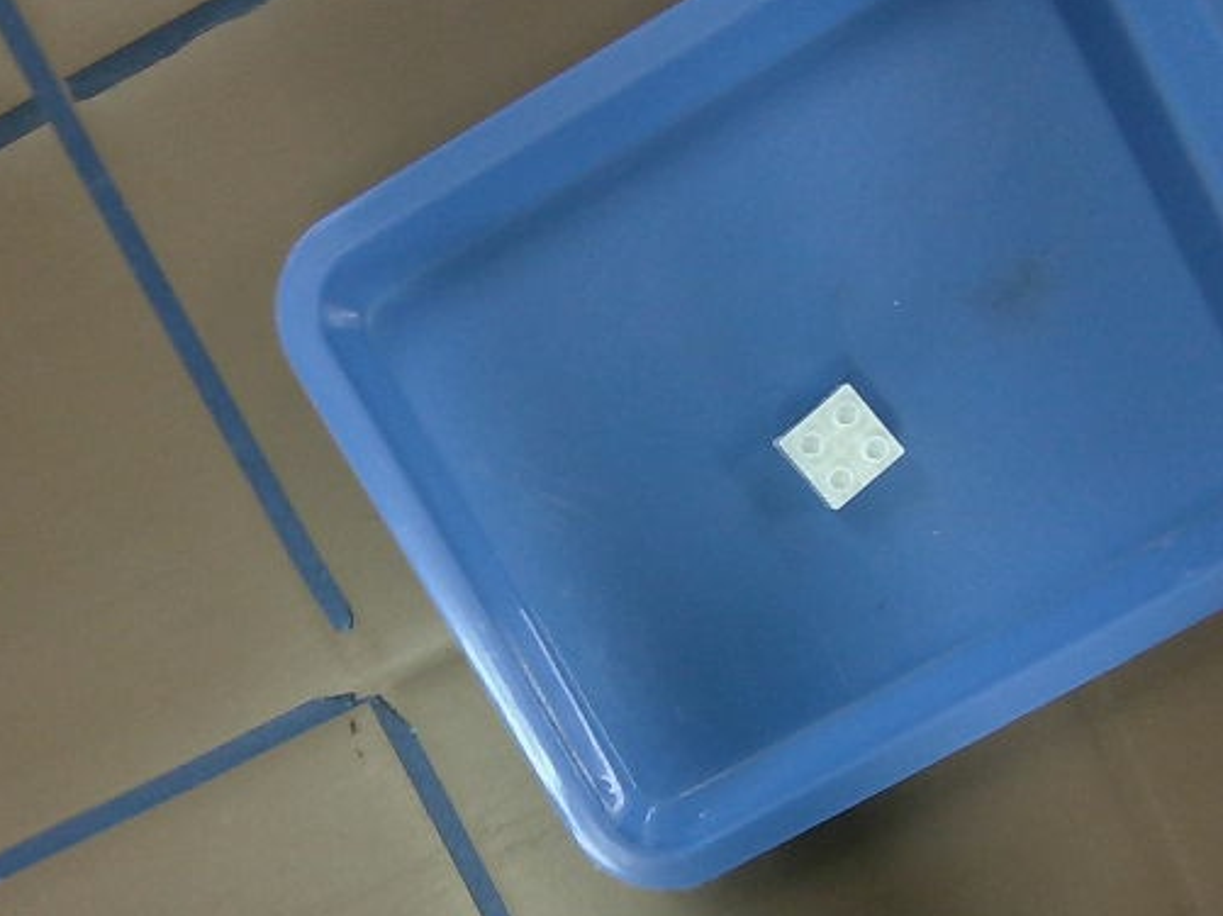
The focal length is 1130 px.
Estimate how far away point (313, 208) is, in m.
0.408
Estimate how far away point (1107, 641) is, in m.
0.394
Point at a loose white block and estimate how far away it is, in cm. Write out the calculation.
Location: (836, 447)
Opposite edges: (805, 477), (876, 417)
Apparent size = sqrt((876 - 805)**2 + (477 - 417)**2) = 93 px
True size ~ 3.2 cm
Distance from the camera = focal length * true size / apparent size = 1130 * 3.2 / 93 = 38.9 cm
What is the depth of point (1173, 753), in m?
0.429
